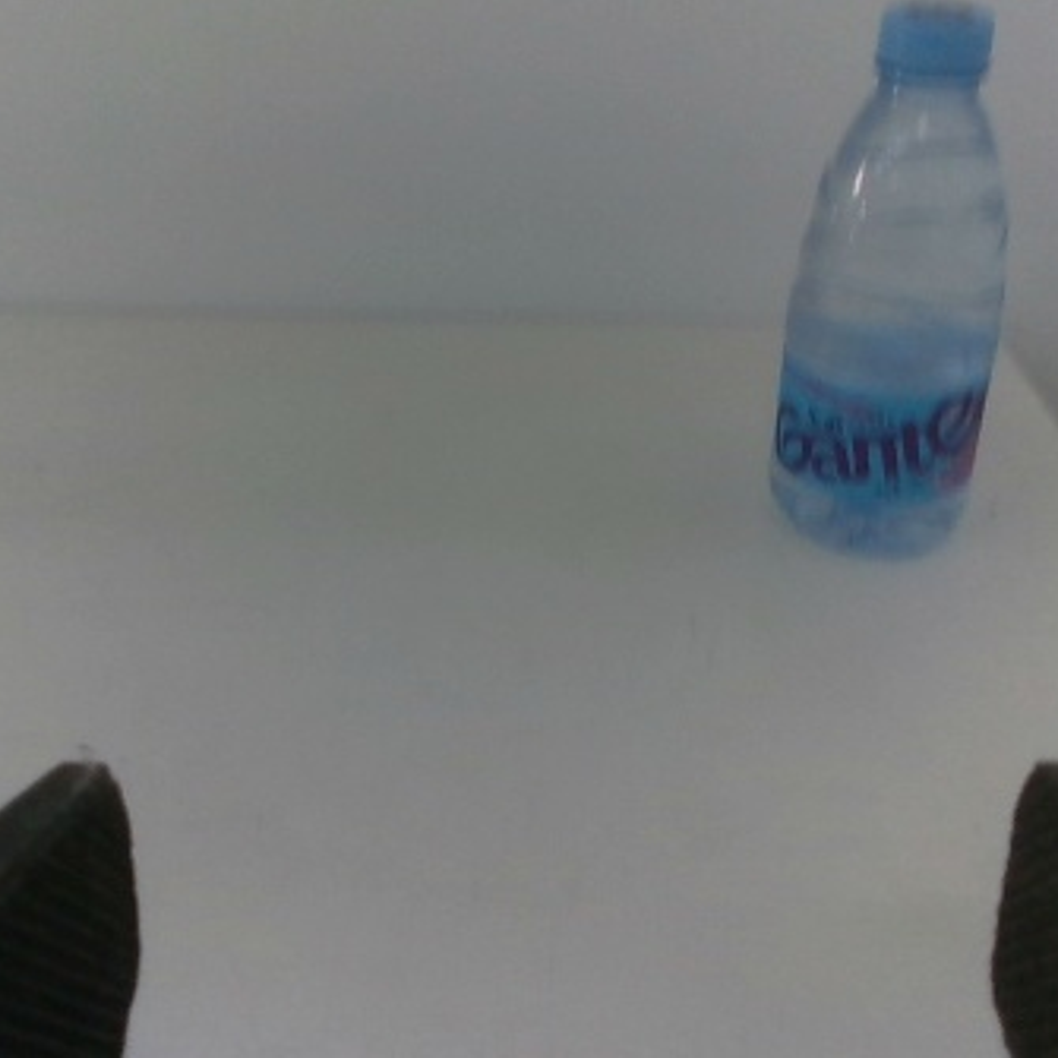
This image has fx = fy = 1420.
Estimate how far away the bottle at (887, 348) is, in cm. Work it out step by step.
Real size ≈ 16.9 cm
Endpoints: (847, 551), (956, 3)
Size in the image = √((956 − 847)² + (551 − 3)²) = 559 px
Distance from the camera = focal length × real size ÷ size in the image = 1420 × 16.9 ÷ 559 = 42.9 cm
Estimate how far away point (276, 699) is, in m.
0.40
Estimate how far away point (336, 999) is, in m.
0.31
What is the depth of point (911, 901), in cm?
33.7
